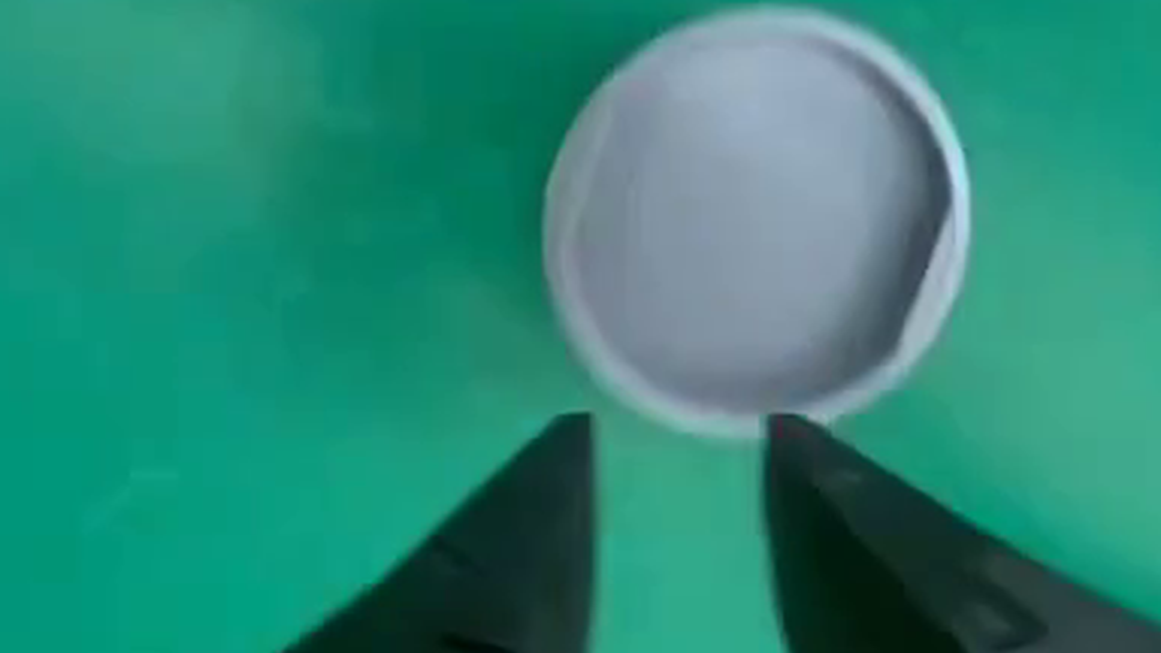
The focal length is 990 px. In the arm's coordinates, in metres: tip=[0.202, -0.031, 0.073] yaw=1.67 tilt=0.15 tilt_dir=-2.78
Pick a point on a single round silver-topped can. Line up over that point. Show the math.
Single round silver-topped can: pixel (763, 261)
Spot straight below the gripper: (683, 338)
Gap right in the image ≈ 0.012 m
Gap up in the image ≈ 0.013 m
Image right, in the arm's axes = (cos(yaw), sin(yaw)) = (cos(1.67), sin(1.67)) = (-0.099, 0.995)
Image up, in the arm's axes = (-sin(yaw), cos(yaw)) = (-0.995, -0.099)
Move = gap right * image right + gap up * image up = 0.012 * (-0.099, 0.995) + 0.013 * (-0.995, -0.099) = (-0.014, 0.011) m
Target = tip + move = (0.202, -0.031) + (-0.014, 0.011) = (0.188, -0.020) m
Distance to move = sqrt((-0.014)^2 + 0.011^2) = 0.018 m
Lined up to begin with (within 0.02 m)? 0.018 < 0.02, so yes
